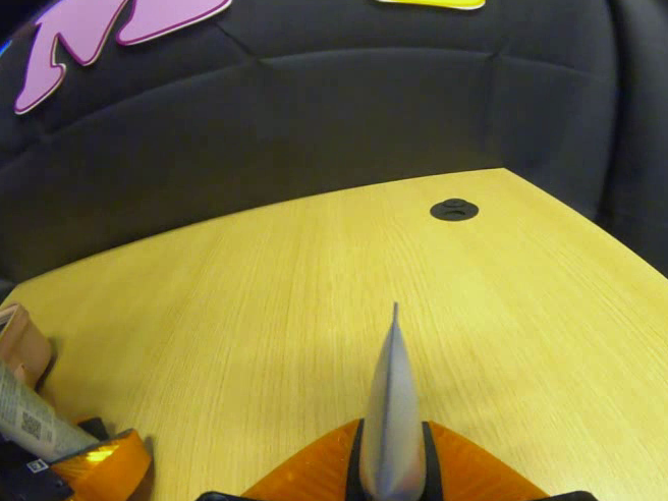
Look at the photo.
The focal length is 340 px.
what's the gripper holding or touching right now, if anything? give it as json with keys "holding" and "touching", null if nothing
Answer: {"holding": null, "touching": null}
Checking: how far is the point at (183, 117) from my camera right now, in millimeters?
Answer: 363 mm
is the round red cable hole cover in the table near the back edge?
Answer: it's near the back, but it's black
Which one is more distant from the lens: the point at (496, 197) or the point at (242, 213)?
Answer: the point at (242, 213)
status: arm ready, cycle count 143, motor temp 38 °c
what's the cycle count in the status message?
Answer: the cycle count is 143.
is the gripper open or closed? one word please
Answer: closed
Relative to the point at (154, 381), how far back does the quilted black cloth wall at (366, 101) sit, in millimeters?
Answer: 176 mm
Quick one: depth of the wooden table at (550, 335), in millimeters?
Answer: 170 mm
